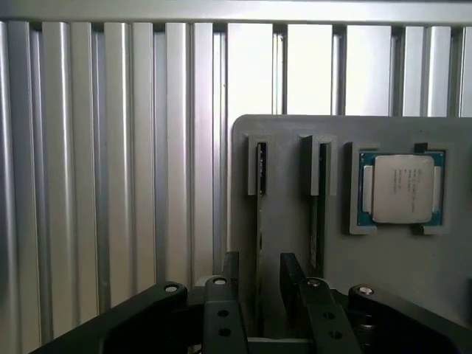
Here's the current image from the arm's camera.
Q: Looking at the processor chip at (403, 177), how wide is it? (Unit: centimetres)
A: 3.8cm
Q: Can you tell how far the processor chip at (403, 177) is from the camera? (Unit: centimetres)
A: 17.6cm from the camera.
